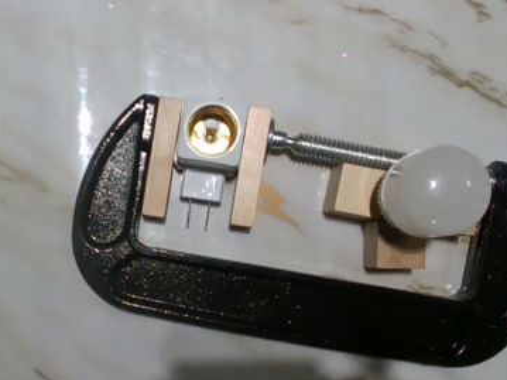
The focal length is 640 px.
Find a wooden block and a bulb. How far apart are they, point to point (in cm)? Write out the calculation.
Wooden block: pixel (391, 249), depth ≈ 39.9 cm
Bulb: pixel (435, 184), depth ≈ 34.0 cm
Difference across the image ≈ 3.4 cm
Depth difference = 39.9 − 34.0 = 5.9 cm
Total distance = √(difference across the image² + depth difference²) = √(3.4² + 5.9²) = 6.8 cm
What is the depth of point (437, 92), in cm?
42.3
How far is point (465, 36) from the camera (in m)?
0.422
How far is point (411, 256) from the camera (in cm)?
40.0
